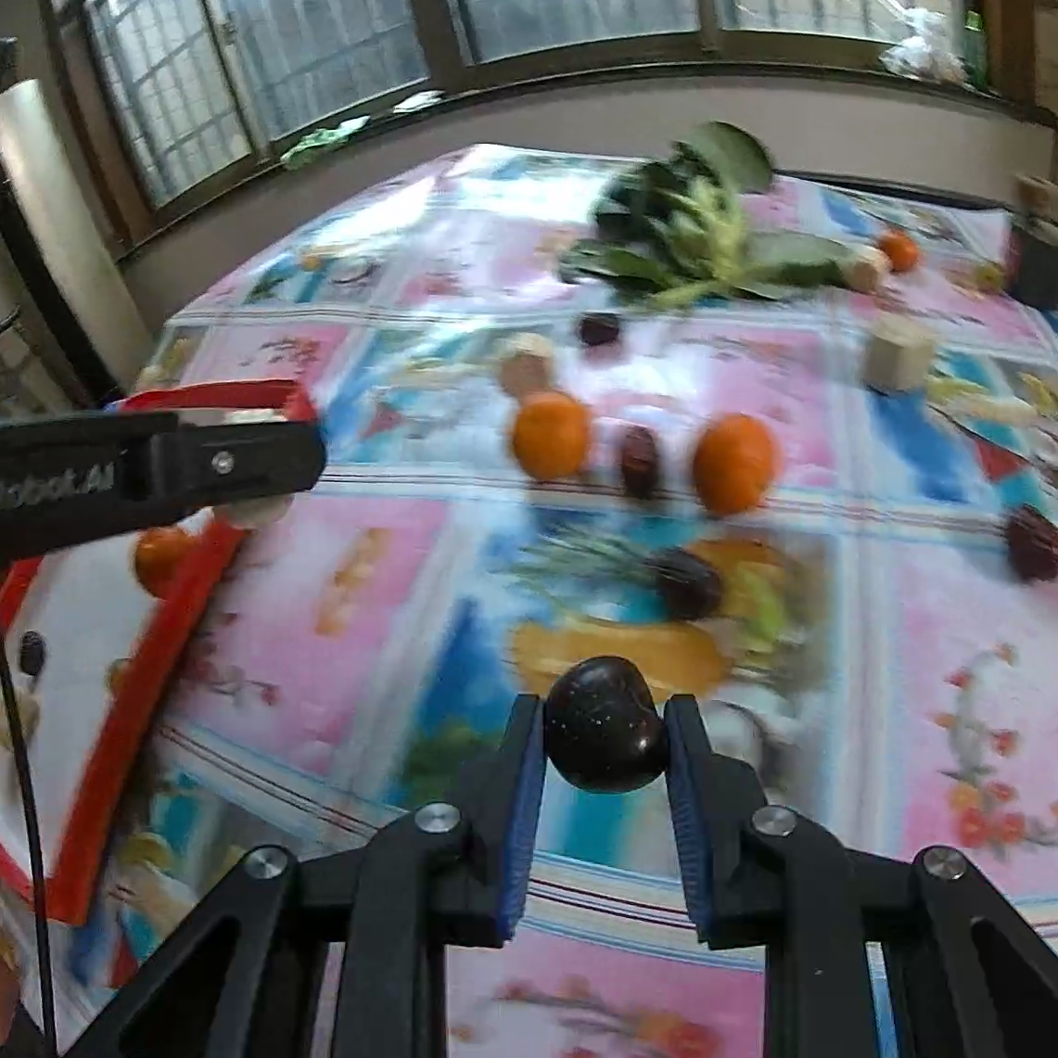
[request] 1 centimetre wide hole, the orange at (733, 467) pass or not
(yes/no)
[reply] no
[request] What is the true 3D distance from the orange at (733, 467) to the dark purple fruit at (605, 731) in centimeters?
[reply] 10.0 centimetres
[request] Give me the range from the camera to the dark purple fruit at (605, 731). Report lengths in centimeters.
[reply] 10.7 centimetres
